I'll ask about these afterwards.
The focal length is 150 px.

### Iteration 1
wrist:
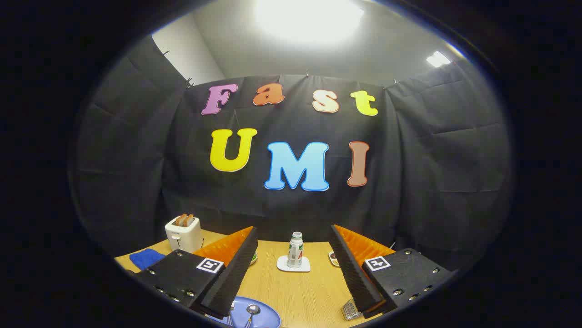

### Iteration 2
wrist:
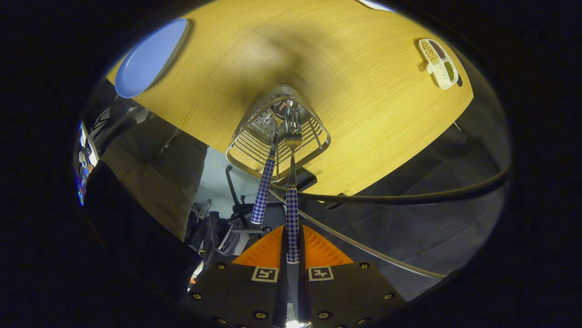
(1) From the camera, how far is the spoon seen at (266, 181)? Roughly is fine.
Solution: 7 in
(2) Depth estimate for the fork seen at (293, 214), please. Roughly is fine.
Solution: 5 in
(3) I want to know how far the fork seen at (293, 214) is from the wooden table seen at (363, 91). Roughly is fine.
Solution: 9 in
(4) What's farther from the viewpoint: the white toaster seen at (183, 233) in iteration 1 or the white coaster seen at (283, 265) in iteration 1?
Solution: the white coaster
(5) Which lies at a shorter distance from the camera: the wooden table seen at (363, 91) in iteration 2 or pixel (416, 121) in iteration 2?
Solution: the wooden table seen at (363, 91) in iteration 2
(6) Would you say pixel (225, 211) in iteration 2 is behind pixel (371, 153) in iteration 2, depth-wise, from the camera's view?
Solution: yes
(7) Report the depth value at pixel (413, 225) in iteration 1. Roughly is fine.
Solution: 24 in
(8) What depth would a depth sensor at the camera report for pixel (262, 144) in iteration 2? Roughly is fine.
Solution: 10 in
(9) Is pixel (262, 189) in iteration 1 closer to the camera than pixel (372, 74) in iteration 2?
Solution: no
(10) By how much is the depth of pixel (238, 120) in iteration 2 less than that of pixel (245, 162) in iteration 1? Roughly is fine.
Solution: 23 in
